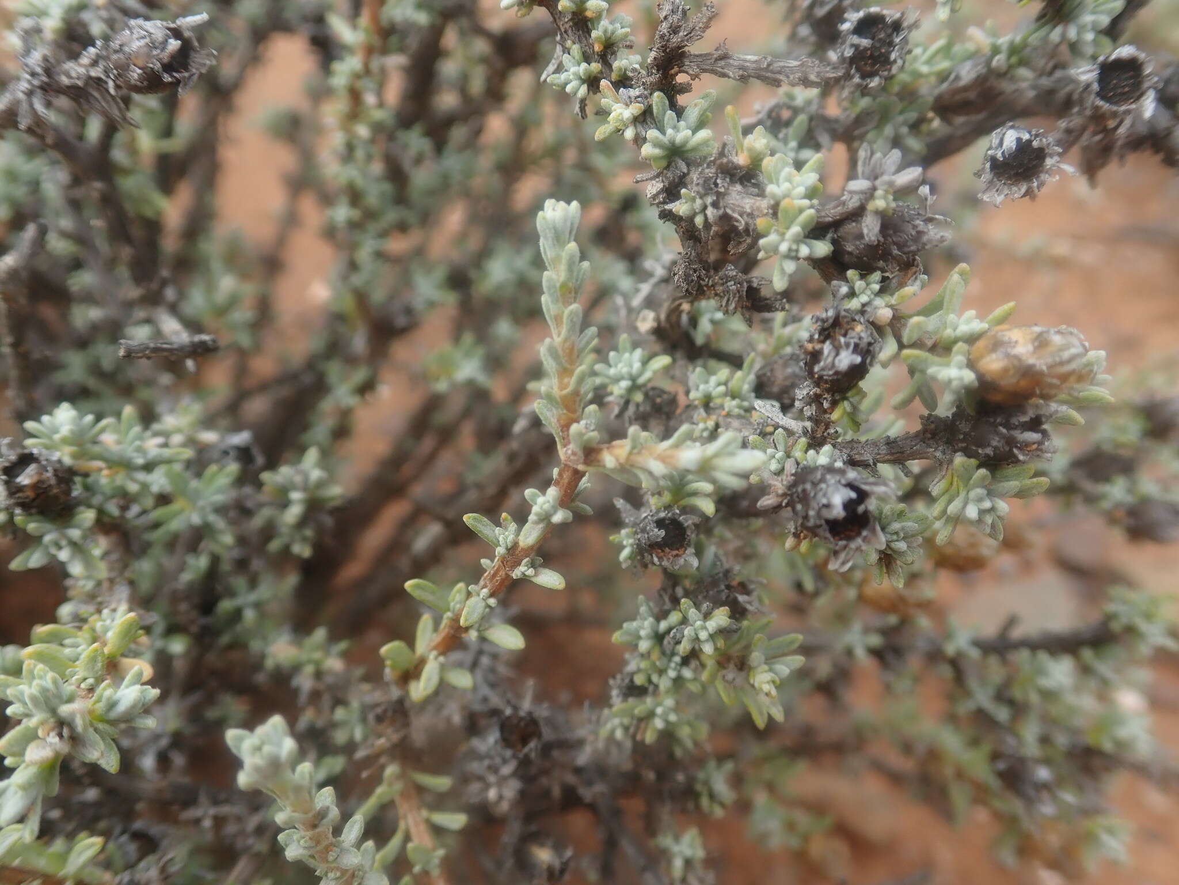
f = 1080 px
Of the point at [1138, 629] and the dark brown twig @ [168, 348], which has the smaller depth?
Options: the point at [1138, 629] | the dark brown twig @ [168, 348]
Answer: the dark brown twig @ [168, 348]
Looking at this photo, what's the depth of the cluster of small leaves @ [696, 668]?
Options: 18.0cm | 11.8cm
Answer: 11.8cm
what is distance of the dried flower head @ [105, 68] to the camera
Options: 11.8cm | 20.2cm | 59.2cm | 34.6cm
Answer: 11.8cm
From the dark brown twig @ [168, 348], how far is the point at [1138, 629]?
Options: 20.4cm | 29.0cm | 14.4cm | 41.2cm
Answer: 14.4cm
Determine the distance from the cluster of small leaves @ [696, 668] to the dried flower head @ [105, 68].
Options: 13.1cm | 9.2cm
Answer: 9.2cm
Compute the depth of the thin stem @ [498, 575] in camera coordinates.
Options: 10.9cm | 22.0cm
Answer: 10.9cm
The point at [1007, 156]: less than 20cm from camera?
Options: No | Yes
Answer: Yes
